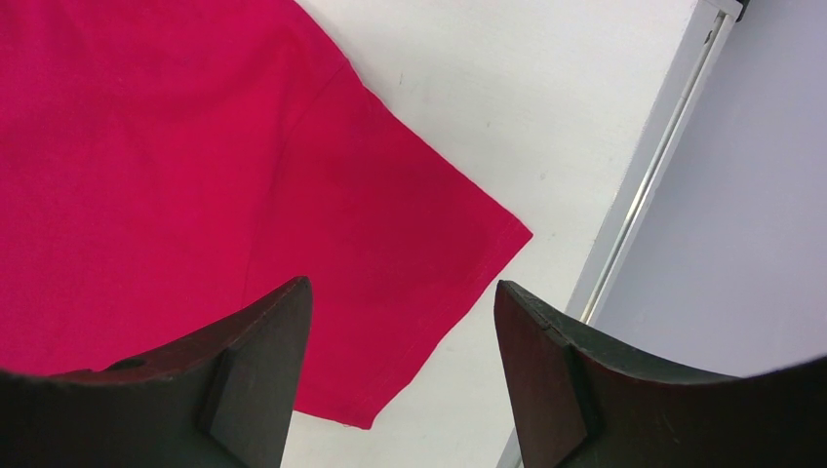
Advance the TCP 5 centimetres along its approach direction: would it remain short of the red cloth at column 214, row 171? (yes/no)
Yes
Align with the red cloth at column 214, row 171: left or right?
Left
